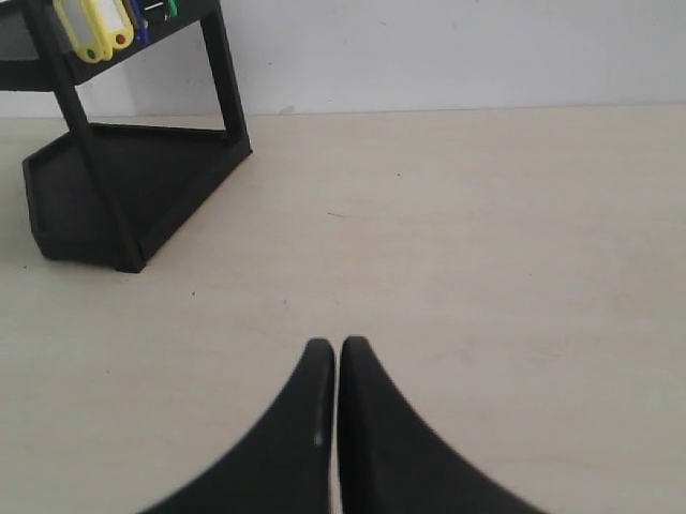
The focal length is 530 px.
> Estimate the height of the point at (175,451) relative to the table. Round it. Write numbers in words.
Zero centimetres.
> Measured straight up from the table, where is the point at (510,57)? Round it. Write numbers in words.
Six centimetres.
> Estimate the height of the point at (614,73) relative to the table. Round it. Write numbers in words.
Four centimetres.
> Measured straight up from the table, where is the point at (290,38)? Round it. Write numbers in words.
Ten centimetres.
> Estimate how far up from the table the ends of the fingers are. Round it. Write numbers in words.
Seventeen centimetres.
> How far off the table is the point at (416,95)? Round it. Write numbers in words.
Two centimetres.
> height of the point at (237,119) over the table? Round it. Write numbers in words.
Five centimetres.
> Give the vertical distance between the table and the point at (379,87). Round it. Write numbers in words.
Three centimetres.
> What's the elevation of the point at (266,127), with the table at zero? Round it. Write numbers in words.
Zero centimetres.
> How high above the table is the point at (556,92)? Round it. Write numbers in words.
Two centimetres.
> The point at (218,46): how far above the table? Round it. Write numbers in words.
Thirteen centimetres.
